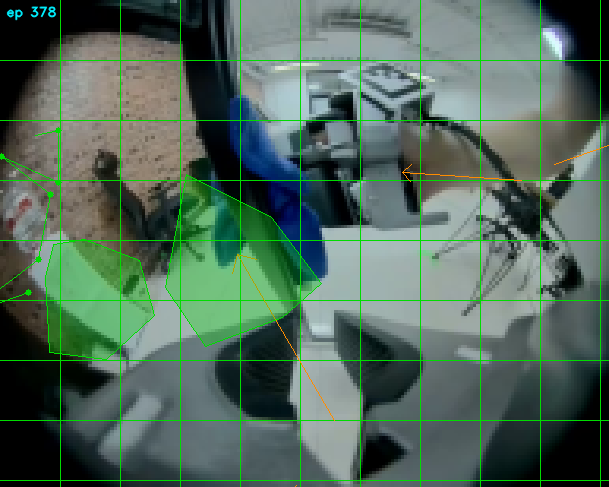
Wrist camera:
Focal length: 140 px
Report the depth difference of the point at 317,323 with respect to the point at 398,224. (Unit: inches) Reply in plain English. The point at 317,323 is farther from the camera than the point at 398,224 by 20.9 inches.
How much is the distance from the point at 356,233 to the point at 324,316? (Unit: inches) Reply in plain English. Measured point to point, the point at 356,233 and the point at 324,316 are 27.5 inches apart.
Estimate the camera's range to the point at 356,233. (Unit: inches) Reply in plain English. Seen from the camera, the point at 356,233 lies at a depth of 44.4 inches.
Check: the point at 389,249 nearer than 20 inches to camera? No.
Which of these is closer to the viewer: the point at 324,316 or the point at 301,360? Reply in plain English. Of the point at 324,316 and the point at 301,360, the one in front from the camera's view is the point at 301,360.
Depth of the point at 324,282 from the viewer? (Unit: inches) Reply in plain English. The camera sees the point at 324,282 at a depth of 32.3 inches.
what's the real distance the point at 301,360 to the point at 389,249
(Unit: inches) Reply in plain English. Measured in 3D, the distance from the point at 301,360 to the point at 389,249 is 35.3 inches.
